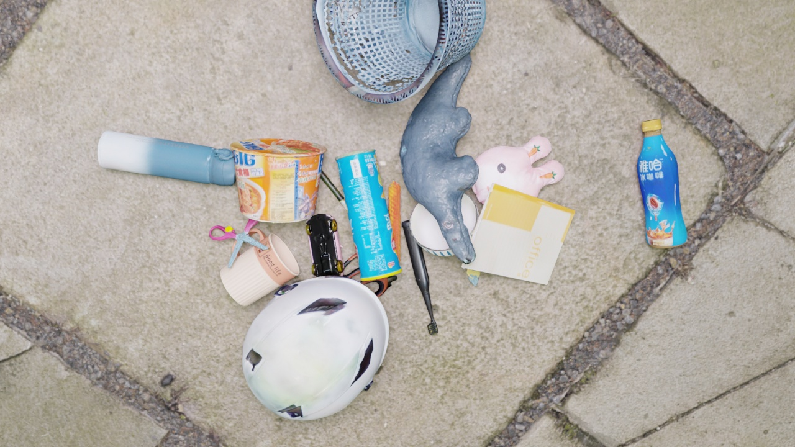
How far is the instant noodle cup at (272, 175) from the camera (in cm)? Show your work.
Opposite edges: (230, 149), (325, 149)
Actual span parallel to the image plane ≈ 15.3 cm
Span in the image = 325 - 230 = 95 px
Focal length ≈ 570 px
Depth = focal length × actual span / span in the image = 570 × 15.3 / 95 = 91.8 cm
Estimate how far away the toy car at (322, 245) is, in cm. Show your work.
Opposite edges: (319, 213), (328, 276)
Actual span parallel to the image plane ≈ 10.9 cm
Span in the image = √((328 - 319)² + (276 - 213)²) = 64 px
Depth = focal length × actual span / span in the image = 570 × 10.9 / 64 = 97.1 cm
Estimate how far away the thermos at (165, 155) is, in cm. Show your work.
Opposite edges: (97, 148), (234, 169)
Actual span parallel to the image plane ≈ 22.9 cm
Span in the image = √((234 - 97)² + (169 - 148)²) = 139 px
Depth = focal length × actual span / span in the image = 570 × 22.9 / 139 = 93.9 cm
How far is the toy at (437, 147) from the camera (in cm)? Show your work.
Opposite edges: (455, 61), (467, 264)
Actual span parallel to the image plane ≈ 32.8 cm
Span in the image = √((467 - 455)² + (264 - 61)²) = 203 px
Depth = focal length × actual span / span in the image = 570 × 32.8 / 203 = 92.1 cm
